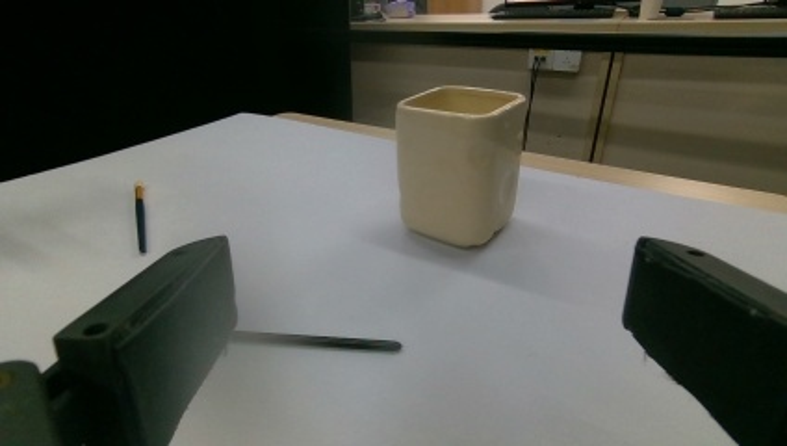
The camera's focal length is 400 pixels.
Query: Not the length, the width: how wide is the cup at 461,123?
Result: 9.7 cm
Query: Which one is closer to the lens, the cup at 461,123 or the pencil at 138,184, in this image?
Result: the cup
